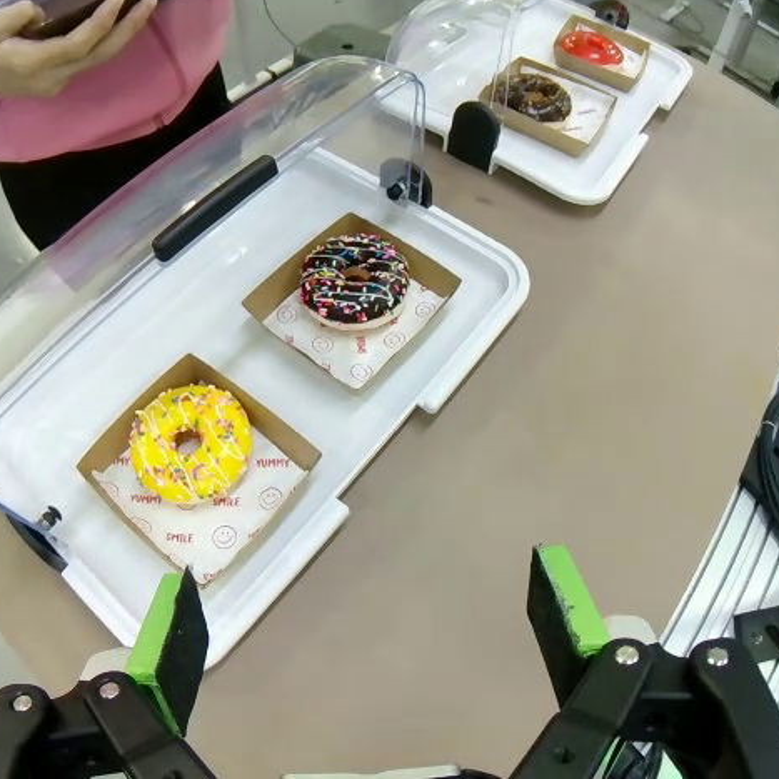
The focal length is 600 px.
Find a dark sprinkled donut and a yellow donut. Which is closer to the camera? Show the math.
Dark sprinkled donut: pixel (536, 95), depth: about 64.6 cm
Yellow donut: pixel (199, 411), depth: about 44.5 cm
Depths: 44.5 < 64.6
Answer: yellow donut
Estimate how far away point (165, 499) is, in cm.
42.4
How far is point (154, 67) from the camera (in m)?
0.57
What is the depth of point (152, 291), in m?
0.54
